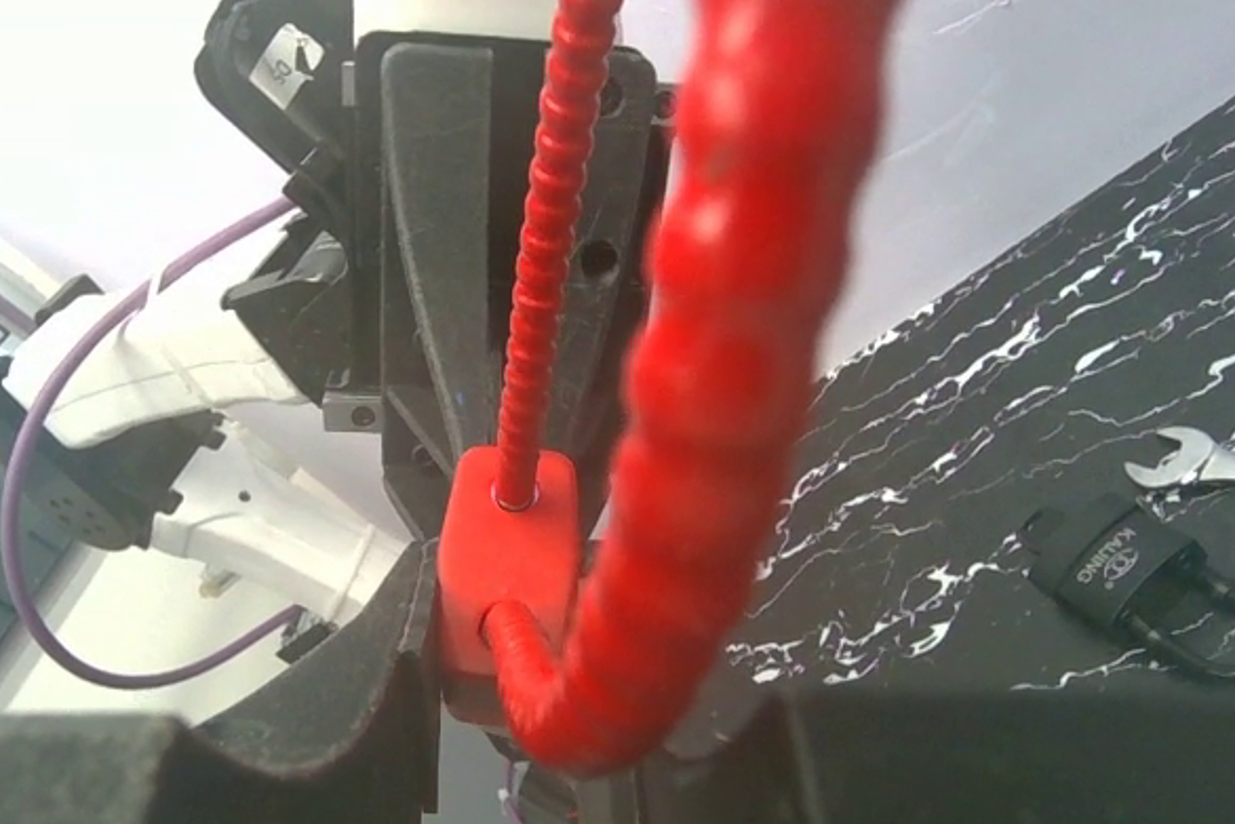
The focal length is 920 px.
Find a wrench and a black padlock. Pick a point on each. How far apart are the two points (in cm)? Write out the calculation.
Wrench: pixel (1204, 464), depth: about 42.5 cm
Black padlock: pixel (1118, 565), depth: about 40.3 cm
Gap across the image: about 7.1 cm
Depth gap = 42.5 - 40.3 = 2.2 cm
Total distance = sqrt(gap across the image^2 + depth gap^2) = sqrt(7.1^2 + 2.2^2) = 7.4 cm
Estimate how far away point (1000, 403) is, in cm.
55.6
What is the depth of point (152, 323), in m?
0.388
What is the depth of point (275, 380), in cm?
36.7
